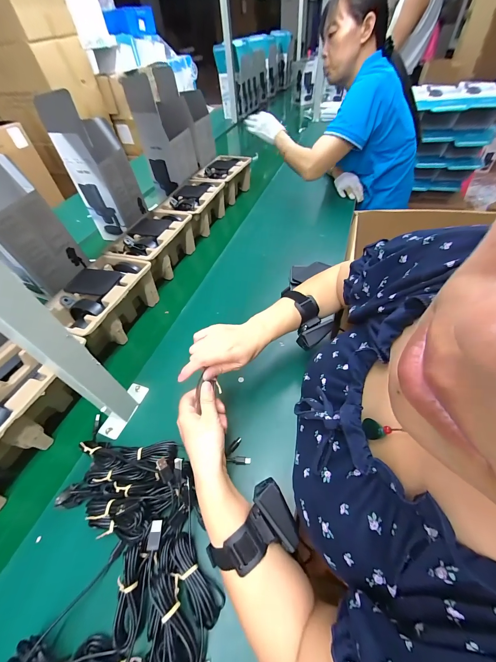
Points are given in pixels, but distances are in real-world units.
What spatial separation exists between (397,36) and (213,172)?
4.252 ft

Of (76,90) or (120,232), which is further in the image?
(76,90)

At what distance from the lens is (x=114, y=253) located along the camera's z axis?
0.627m

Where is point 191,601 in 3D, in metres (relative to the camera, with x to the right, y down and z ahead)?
(-0.065, 0.313, 0.297)

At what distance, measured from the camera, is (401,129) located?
2.560 ft

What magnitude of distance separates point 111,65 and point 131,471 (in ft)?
8.314

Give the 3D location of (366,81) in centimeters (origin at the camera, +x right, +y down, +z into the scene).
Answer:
(34.4, -72.2, 74.1)

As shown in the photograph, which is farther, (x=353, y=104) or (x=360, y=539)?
(x=353, y=104)

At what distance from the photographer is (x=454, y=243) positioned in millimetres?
224

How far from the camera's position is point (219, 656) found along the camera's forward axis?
277 mm

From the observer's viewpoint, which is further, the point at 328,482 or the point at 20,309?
the point at 20,309

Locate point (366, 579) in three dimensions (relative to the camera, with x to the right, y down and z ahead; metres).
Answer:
(0.090, 0.189, 0.195)

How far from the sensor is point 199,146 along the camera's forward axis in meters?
0.929

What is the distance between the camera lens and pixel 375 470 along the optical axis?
7.73 inches

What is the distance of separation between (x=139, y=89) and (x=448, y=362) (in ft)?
3.565

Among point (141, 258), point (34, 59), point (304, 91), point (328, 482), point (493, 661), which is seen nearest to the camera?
point (493, 661)

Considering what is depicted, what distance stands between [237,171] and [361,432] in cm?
96.1

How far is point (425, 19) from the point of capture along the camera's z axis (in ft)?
3.815

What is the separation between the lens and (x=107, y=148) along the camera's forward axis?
79.4 cm

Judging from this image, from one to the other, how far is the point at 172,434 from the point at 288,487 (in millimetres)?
238

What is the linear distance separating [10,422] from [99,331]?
198mm

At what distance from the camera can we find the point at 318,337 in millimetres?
429

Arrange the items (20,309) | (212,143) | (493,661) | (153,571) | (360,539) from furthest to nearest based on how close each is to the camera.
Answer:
(212,143) > (153,571) > (20,309) > (360,539) > (493,661)
